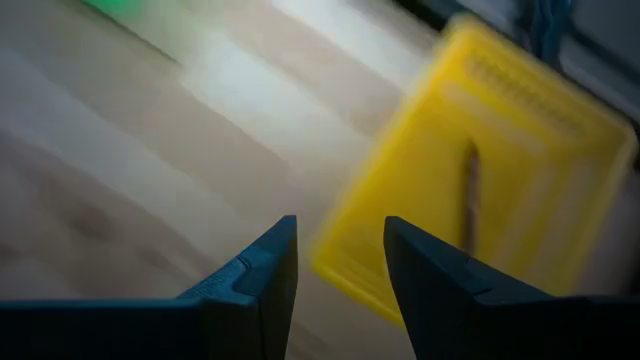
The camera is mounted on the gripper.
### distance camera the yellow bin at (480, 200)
Close to 8.3 in.

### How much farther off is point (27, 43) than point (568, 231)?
Depth difference is 1.3 in.

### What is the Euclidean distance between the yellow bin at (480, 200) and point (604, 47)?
The distance is about 6.2 in.

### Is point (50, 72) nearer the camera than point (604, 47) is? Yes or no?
yes

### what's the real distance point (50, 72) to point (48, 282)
Around 5.0 in, point to point.

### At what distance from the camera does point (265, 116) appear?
I'd estimate 8.3 in.

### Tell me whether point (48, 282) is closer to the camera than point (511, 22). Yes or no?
yes

